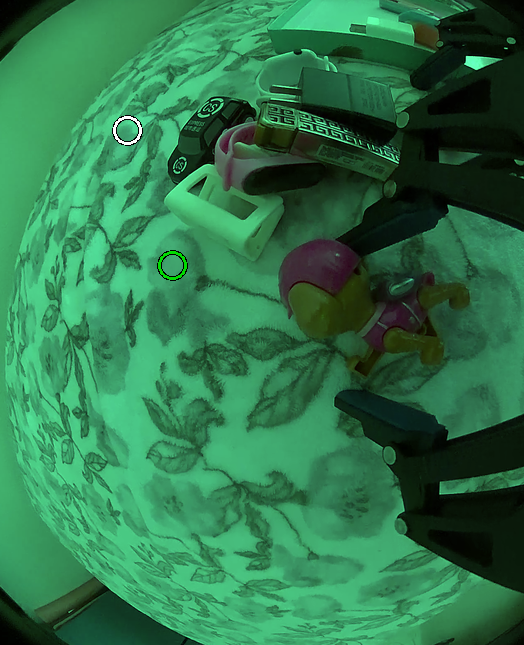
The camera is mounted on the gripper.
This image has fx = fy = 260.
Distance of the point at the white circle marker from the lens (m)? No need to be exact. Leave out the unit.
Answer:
0.16
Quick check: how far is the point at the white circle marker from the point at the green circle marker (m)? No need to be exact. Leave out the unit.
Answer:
0.16
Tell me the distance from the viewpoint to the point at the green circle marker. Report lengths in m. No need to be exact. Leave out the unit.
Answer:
0.15
